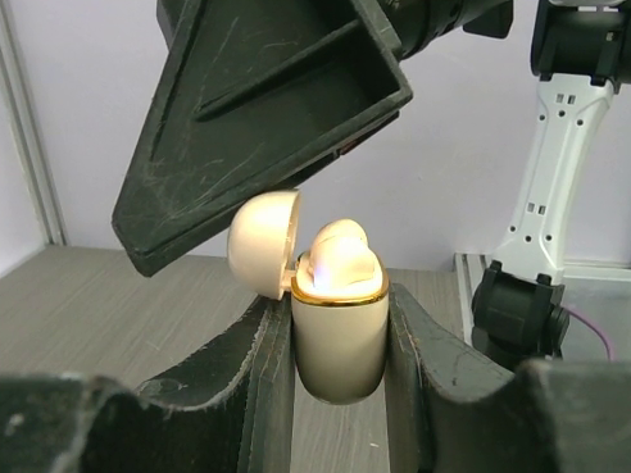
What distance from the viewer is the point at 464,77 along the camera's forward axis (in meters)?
0.71

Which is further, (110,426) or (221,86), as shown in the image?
(221,86)

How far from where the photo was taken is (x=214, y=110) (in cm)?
12.5

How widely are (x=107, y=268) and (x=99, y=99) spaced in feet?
0.89

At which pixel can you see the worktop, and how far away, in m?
(69, 305), 0.734 m

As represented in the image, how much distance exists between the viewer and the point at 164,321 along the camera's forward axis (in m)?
0.69

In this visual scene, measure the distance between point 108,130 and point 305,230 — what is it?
1.193ft

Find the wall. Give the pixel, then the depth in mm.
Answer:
(57,73), 823 mm

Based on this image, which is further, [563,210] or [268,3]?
[563,210]

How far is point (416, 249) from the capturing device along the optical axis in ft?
2.74

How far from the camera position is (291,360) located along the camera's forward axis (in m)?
0.12

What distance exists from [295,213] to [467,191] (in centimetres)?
70.4

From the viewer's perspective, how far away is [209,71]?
5.00 inches

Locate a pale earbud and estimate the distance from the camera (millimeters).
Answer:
(340, 255), 112 millimeters

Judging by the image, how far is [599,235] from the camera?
0.76m

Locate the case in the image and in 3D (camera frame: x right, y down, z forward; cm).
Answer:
(340, 335), at (0.5, 2.1, 10.8)

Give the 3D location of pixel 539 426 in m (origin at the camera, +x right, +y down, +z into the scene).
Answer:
(0.016, 0.013, 0.035)

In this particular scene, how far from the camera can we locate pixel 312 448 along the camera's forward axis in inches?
19.17

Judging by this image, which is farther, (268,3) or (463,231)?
(463,231)

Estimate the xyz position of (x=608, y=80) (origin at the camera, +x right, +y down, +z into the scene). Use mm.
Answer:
(260, -139, 424)

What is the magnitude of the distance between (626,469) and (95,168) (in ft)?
3.11
